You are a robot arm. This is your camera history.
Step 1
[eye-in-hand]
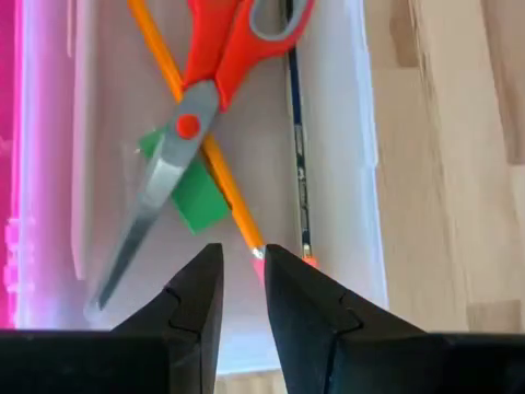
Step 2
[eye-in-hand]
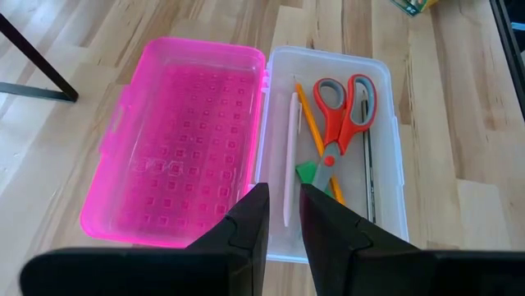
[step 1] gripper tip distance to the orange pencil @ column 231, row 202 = 2 inches
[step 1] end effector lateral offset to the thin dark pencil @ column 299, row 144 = right by 1 inch
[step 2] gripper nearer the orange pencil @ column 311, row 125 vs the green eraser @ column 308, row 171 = the green eraser
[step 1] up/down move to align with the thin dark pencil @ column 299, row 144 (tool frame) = up by 1 inch
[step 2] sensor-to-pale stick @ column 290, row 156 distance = 11 inches
